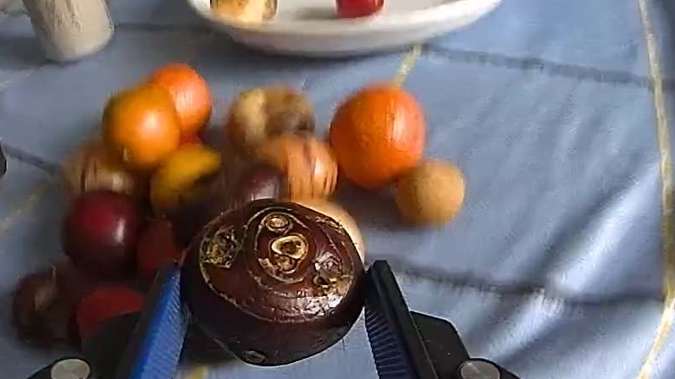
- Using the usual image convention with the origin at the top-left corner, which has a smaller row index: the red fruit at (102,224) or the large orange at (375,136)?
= the large orange
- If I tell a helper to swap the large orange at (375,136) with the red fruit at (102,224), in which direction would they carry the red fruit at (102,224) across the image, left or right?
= right
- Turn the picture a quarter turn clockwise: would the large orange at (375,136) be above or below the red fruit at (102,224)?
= below
